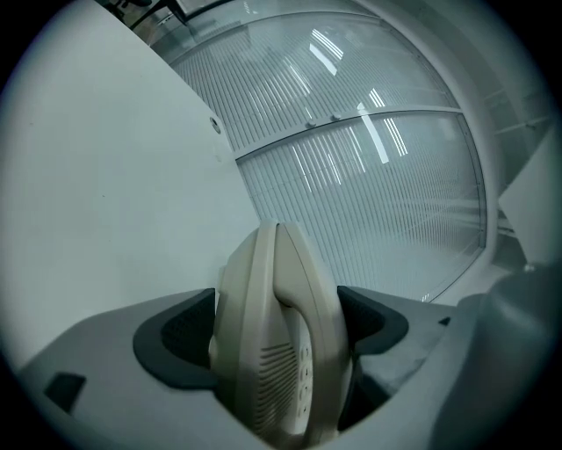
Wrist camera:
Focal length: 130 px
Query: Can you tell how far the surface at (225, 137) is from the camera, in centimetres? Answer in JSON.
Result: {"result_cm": 44.1}
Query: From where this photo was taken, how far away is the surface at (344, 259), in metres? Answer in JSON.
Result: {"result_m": 0.526}
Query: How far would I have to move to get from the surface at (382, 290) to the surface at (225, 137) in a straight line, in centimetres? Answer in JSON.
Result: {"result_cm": 99.3}
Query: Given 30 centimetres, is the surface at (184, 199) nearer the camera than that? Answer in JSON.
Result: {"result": true}
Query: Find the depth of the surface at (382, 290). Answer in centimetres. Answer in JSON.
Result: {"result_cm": 53.1}
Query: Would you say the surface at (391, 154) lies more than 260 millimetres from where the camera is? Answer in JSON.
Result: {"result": true}
